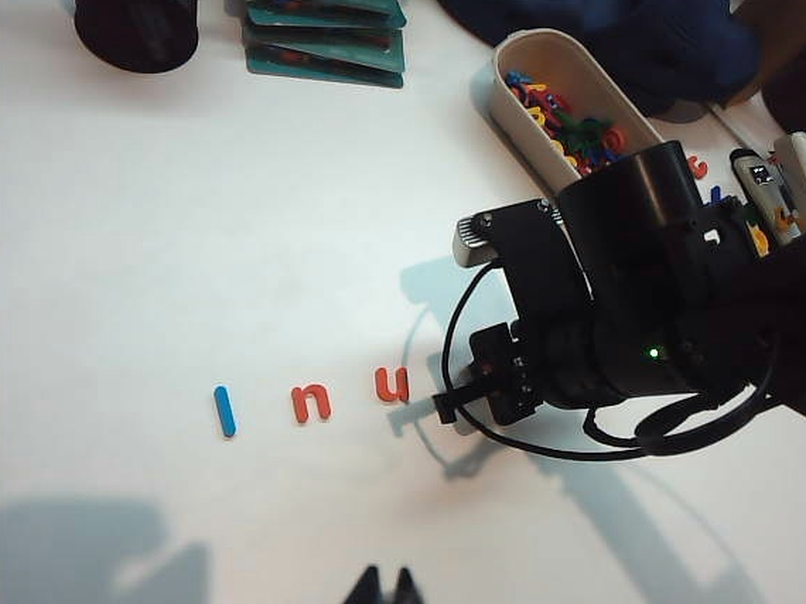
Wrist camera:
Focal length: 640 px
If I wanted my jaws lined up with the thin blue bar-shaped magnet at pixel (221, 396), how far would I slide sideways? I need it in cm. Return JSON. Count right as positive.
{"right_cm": -13.5}
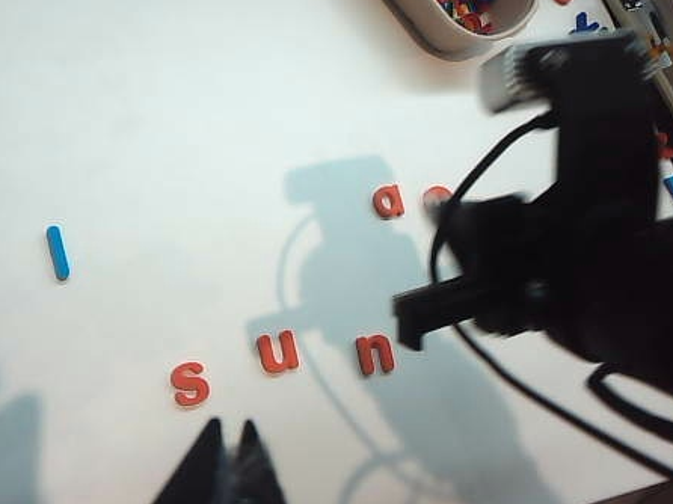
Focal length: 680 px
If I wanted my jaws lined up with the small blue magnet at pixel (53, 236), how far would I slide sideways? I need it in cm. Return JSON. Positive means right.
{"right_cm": -13.4}
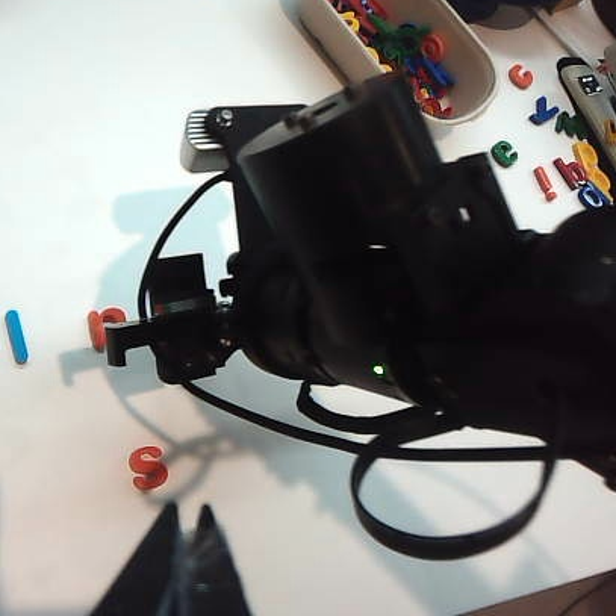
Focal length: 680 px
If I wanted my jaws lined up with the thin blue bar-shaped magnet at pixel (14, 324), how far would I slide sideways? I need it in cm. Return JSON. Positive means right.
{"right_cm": -13.2}
